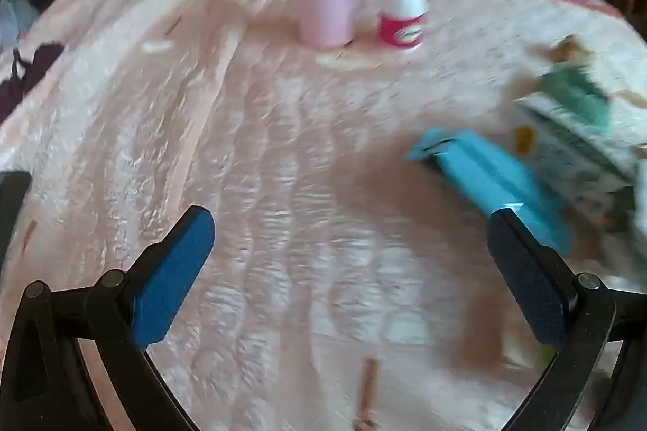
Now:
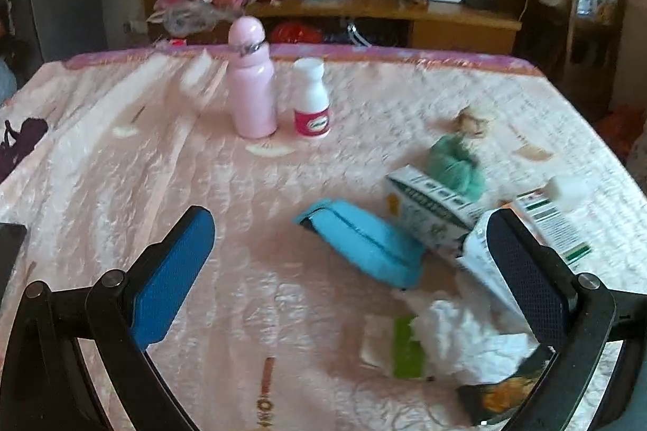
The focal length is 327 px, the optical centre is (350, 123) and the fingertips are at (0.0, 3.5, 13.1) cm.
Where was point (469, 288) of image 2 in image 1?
[620, 256]
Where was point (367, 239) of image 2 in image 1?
[505, 185]
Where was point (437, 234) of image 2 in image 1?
[584, 183]
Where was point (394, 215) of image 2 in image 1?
[523, 154]
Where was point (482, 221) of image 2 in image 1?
[644, 170]
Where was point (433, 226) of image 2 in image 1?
[582, 173]
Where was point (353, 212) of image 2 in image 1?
[486, 147]
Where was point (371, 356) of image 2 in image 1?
[518, 352]
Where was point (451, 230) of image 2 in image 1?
[606, 180]
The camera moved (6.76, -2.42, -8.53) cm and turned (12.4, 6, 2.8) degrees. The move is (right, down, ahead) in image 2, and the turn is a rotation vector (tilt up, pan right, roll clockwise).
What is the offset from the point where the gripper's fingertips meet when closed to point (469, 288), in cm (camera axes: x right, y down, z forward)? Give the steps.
Same point in image 1: (620, 256)
Lens distortion: too large to triangulate
Estimated depth ≈ 22.6 cm
Right of the camera ≈ 9.6 cm
Down from the camera ≈ 13.3 cm
From the fingertips = (right, down, depth) - fingertips = (9.6, 13.3, 22.6) - (0.0, 3.5, 13.1) = (9.6, 9.8, 9.5) cm
Between the fingers? no
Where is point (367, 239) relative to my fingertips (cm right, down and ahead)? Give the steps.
Same point in image 1: (505, 185)
Lens distortion: too large to triangulate
Estimated depth ≈ 27.1 cm
Right of the camera ≈ 1.5 cm
Down from the camera ≈ 10.1 cm
From the fingertips = (right, down, depth) - fingertips = (1.5, 10.1, 27.1) - (0.0, 3.5, 13.1) = (1.5, 6.6, 14.0) cm
Between the fingers? no
